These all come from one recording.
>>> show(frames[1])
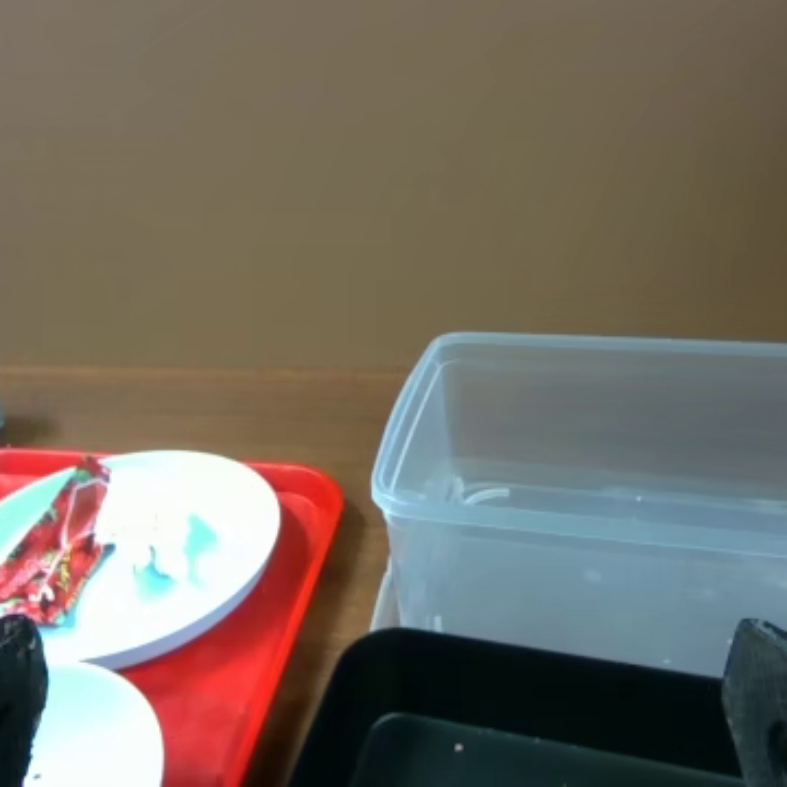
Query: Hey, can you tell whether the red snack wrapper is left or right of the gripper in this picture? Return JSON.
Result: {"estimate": "left"}
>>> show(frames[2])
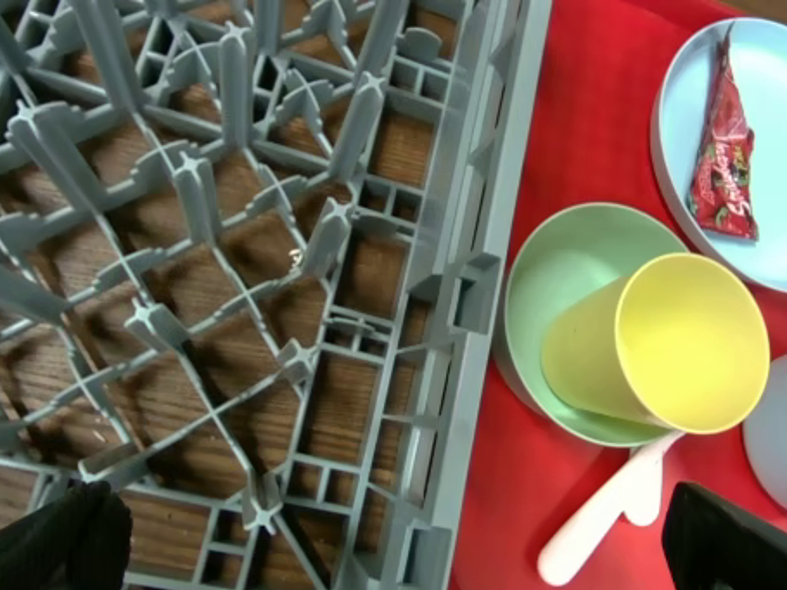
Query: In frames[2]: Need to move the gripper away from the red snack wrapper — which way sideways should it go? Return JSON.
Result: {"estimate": "left"}
